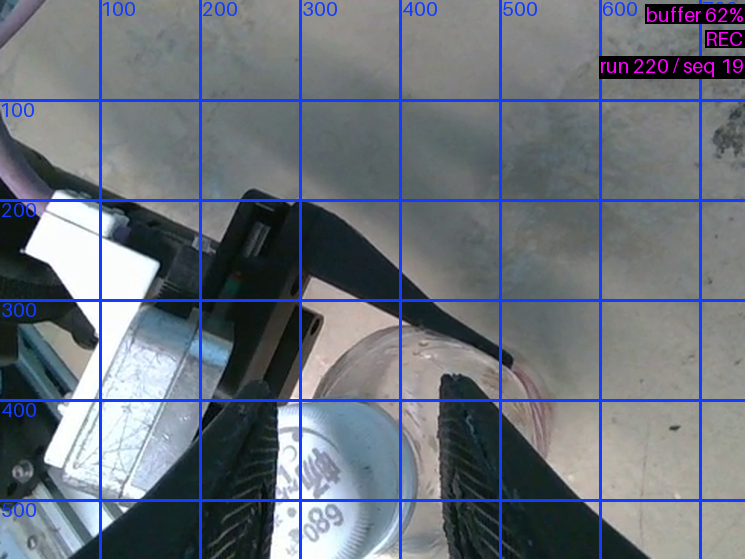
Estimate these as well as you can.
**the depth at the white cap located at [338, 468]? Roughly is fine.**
105 mm

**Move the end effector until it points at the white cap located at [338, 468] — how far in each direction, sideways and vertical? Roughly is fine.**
left by 4 mm / down by 16 mm

